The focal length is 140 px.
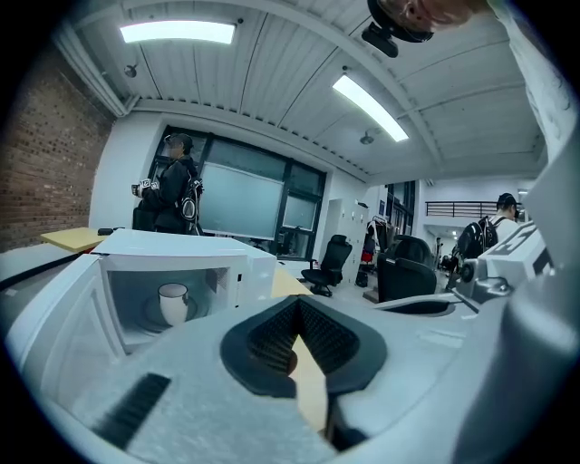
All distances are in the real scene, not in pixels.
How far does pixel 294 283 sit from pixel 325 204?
2412 millimetres

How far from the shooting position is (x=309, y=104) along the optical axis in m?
1.546

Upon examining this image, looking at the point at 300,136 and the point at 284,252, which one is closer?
the point at 300,136

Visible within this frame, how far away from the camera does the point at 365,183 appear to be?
3.341 meters

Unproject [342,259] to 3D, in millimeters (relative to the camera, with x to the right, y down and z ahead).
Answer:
(779, 468, 2060)

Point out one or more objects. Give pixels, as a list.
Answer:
- brick wall (46,162)
- round turntable (153,319)

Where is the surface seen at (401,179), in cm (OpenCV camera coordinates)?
(244.6, -112.6, 248.8)

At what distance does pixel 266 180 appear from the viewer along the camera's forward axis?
265.2 centimetres

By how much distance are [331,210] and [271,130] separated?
1940mm

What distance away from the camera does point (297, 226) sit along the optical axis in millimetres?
3014

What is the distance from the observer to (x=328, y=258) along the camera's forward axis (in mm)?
2260

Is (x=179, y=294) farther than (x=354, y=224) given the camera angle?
No

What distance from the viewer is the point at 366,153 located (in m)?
2.395

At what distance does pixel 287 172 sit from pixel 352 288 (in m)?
2.855

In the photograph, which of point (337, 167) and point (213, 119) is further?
point (337, 167)

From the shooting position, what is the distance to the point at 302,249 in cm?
315.3

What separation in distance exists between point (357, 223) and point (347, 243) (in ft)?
2.684

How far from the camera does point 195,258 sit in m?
0.256
